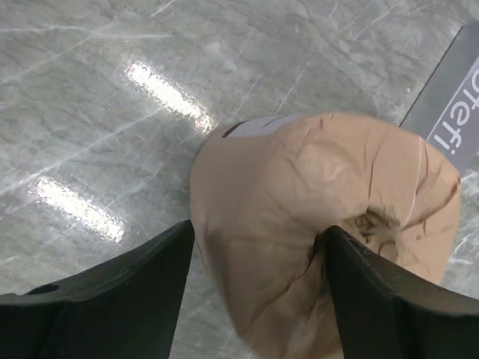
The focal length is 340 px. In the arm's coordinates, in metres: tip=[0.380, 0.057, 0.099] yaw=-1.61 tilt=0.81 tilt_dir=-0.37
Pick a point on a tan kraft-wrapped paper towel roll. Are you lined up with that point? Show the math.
Tan kraft-wrapped paper towel roll: at (275, 180)
Where the gripper would land if lowered vertically: (257, 231)
Offset right in the picture ≈ -0.003 m
Offset up in the picture ≈ 0.026 m
Picture right, in the arm's axes = (cos(yaw), sin(yaw)) = (cos(-1.61), sin(-1.61)) = (-0.039, -0.999)
Picture up, in the arm's axes = (-sin(yaw), cos(yaw)) = (0.999, -0.039)
Move = offset right × picture right + offset up × picture up = -0.003 × (-0.039, -0.999) + 0.026 × (0.999, -0.039) = (0.026, 0.002) m
Goal = tip + move = (0.380, 0.057) + (0.026, 0.002) = (0.406, 0.059) m
Distance to move = √(0.026² + 0.002²) = 0.026 m
Lined up (within 0.02 m)? 0.026 ≥ 0.02, so no
